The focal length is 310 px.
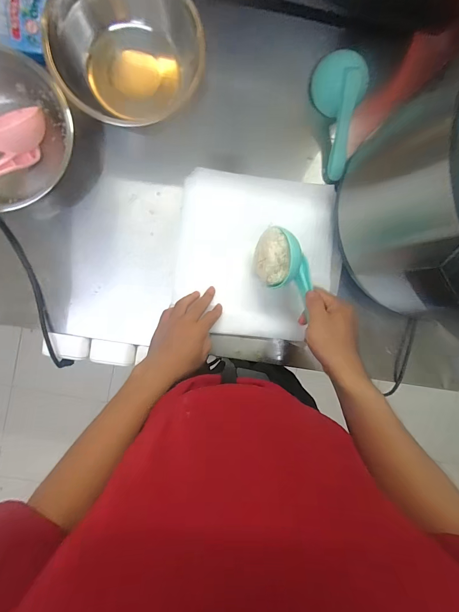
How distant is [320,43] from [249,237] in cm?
37.2

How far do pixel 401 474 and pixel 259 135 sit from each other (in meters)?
0.678

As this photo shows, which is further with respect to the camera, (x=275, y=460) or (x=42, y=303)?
(x=42, y=303)

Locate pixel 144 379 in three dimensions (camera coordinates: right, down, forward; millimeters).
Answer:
(-120, 103, 434)

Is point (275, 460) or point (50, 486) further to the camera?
point (50, 486)

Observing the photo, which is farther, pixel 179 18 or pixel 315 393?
pixel 315 393

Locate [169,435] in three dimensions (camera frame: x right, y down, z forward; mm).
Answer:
(-58, 124, 294)

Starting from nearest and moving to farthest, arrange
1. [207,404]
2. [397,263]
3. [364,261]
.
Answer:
[207,404], [397,263], [364,261]

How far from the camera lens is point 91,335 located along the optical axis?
55.7 centimetres

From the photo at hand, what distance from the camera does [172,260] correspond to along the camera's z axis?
0.559 m

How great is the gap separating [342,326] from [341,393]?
0.289ft

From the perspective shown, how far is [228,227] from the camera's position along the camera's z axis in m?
0.572

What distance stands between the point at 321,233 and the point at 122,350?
1.407ft

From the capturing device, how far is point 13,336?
1.627m

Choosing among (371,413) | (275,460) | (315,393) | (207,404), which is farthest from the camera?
(315,393)

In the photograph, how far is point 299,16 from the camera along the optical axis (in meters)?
0.534

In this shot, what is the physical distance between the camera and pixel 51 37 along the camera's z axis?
0.457 m

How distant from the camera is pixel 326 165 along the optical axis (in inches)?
22.52

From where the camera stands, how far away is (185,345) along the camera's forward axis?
0.474m

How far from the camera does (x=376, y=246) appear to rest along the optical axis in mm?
476

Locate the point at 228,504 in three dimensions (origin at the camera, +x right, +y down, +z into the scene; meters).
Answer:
(0.000, 0.164, 0.253)

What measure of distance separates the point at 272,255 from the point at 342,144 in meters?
0.252

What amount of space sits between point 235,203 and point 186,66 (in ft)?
0.782
